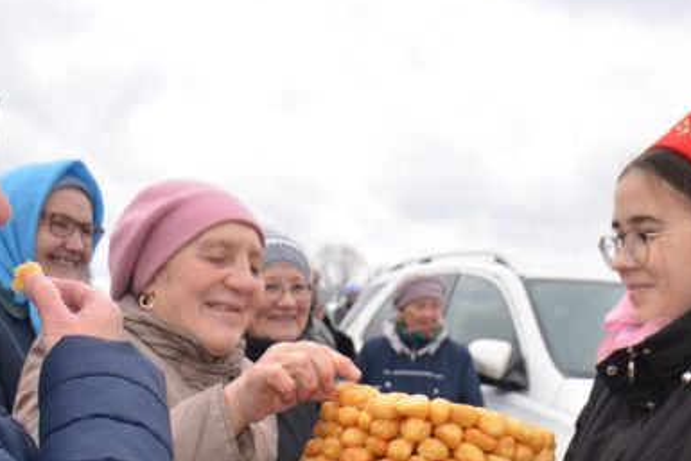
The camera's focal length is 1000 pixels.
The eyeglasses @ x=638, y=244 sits 1176 mm from the camera.
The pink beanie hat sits 1279 mm from the camera.
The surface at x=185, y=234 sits 1265 mm from the camera.
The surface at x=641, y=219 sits 1171 mm from the camera.
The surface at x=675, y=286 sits 1148 mm from the camera.
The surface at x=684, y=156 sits 1150 mm from the camera.
